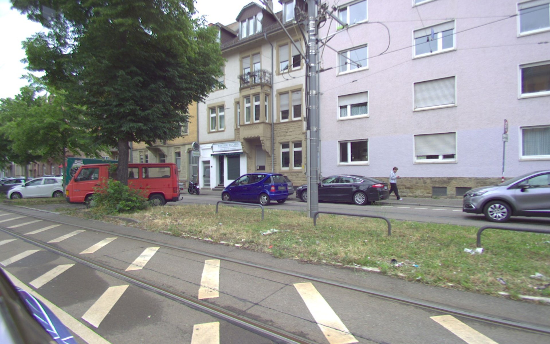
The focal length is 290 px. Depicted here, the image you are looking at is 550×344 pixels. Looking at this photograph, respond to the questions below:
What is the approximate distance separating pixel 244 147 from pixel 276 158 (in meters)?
2.72

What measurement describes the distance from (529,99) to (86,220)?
19.3 m

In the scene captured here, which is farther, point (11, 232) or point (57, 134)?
point (57, 134)

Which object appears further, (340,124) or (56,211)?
(340,124)

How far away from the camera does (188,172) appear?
27.8 m

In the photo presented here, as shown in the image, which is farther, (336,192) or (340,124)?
(340,124)

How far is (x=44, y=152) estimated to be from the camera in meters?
18.2

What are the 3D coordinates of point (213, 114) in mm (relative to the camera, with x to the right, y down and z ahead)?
(-5262, -5099, 26409)

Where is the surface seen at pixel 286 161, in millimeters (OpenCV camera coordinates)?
(1270, -774, 23164)

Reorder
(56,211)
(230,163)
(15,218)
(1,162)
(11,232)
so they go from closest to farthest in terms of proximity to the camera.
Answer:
(11,232) < (15,218) < (56,211) < (230,163) < (1,162)

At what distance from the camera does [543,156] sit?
516 inches

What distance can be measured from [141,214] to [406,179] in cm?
1391

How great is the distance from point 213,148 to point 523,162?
68.6 feet

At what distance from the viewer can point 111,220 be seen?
9.14 m

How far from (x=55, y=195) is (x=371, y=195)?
64.3ft

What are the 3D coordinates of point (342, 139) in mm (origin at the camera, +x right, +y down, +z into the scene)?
(4687, -2014, 18620)

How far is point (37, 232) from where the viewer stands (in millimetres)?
7806

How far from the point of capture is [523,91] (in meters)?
13.6

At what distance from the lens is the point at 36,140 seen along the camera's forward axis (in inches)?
687

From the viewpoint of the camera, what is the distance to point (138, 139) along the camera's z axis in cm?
1186

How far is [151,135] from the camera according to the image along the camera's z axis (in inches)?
428

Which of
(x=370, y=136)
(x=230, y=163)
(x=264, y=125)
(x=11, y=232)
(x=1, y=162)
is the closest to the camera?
(x=11, y=232)

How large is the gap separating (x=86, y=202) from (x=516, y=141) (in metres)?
19.6
